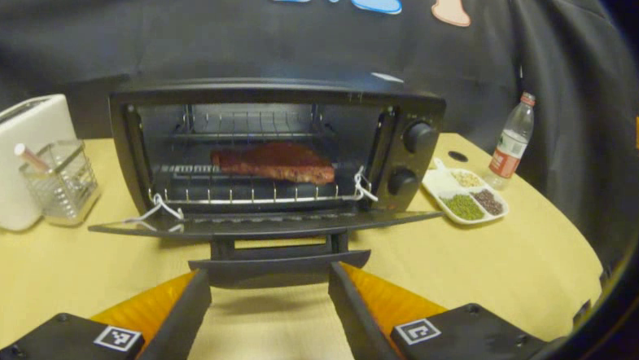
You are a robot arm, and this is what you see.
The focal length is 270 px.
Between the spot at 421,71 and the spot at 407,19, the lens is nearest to the spot at 407,19.
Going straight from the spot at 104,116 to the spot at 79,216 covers 35 cm.
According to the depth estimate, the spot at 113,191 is 33 cm from the camera.
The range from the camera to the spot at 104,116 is 44 cm.
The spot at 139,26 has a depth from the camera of 36 cm.
